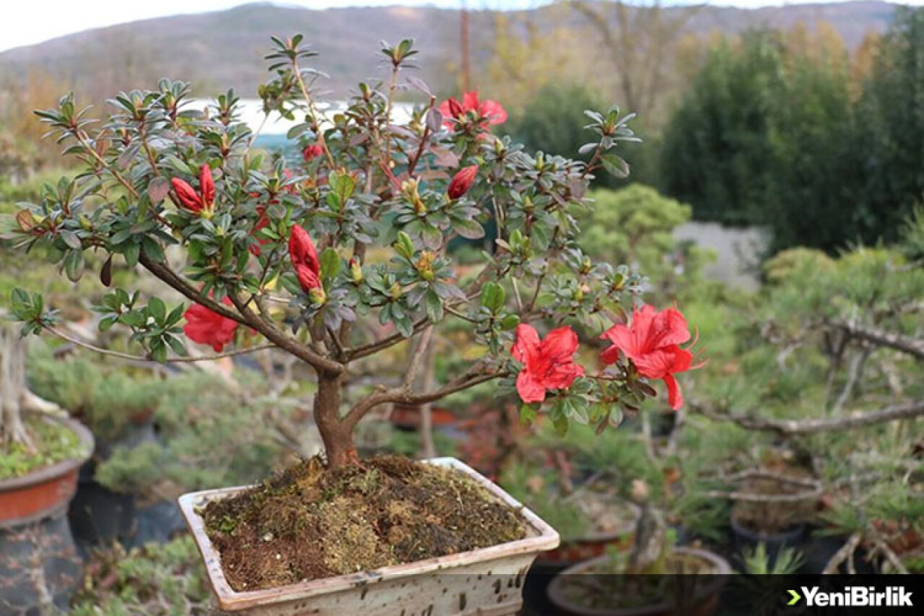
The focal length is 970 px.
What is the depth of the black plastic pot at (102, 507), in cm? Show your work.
Edge pixels: (91, 461), (91, 548)
Real size ≈ 28.6 cm
Size in the image = 548 − 461 = 87 px
Depth = focal length × real size ÷ size in the image = 970 × 28.6 ÷ 87 = 318.9 cm
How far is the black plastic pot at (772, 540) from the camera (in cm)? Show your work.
Edge pixels: (729, 526), (805, 535)
Real size ≈ 23.9 cm
Size in the image = √((805 − 729)² + (535 − 526)²) = 77 px
Depth = focal length × real size ÷ size in the image = 970 × 23.9 ÷ 77 = 301.1 cm
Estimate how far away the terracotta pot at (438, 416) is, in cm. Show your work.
Edge pixels: (389, 419), (460, 420)
Real size ≈ 28.2 cm
Size in the image = √((460 − 389)² + (420 − 419)²) = 71 px
Depth = focal length × real size ÷ size in the image = 970 × 28.2 ÷ 71 = 385.3 cm
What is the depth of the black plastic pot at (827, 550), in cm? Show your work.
Edge pixels: (797, 571), (876, 571)
Real size ≈ 23.5 cm
Size in the image = 876 − 797 = 79 px
Depth = focal length × real size ÷ size in the image = 970 × 23.5 ÷ 79 = 288.5 cm
